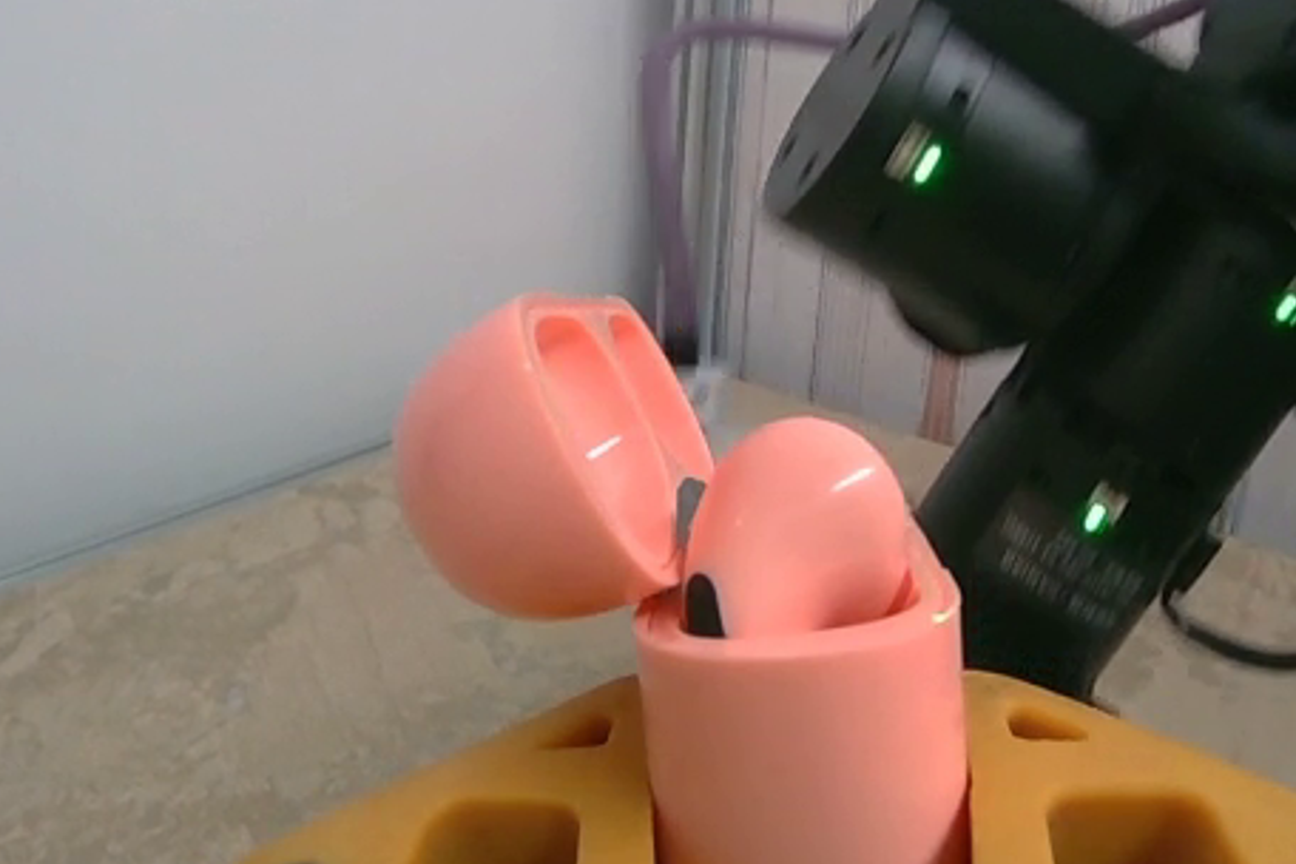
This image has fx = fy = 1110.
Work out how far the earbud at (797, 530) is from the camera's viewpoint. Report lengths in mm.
Somewhere near 75 millimetres.
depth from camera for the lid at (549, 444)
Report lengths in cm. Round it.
That's 8 centimetres.
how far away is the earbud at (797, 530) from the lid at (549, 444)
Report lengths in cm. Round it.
That's roughly 2 centimetres.
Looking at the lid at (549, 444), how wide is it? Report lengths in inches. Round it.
Something like 1 inch.
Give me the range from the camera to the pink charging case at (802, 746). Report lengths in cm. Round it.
The camera is 7 centimetres from the pink charging case at (802, 746).
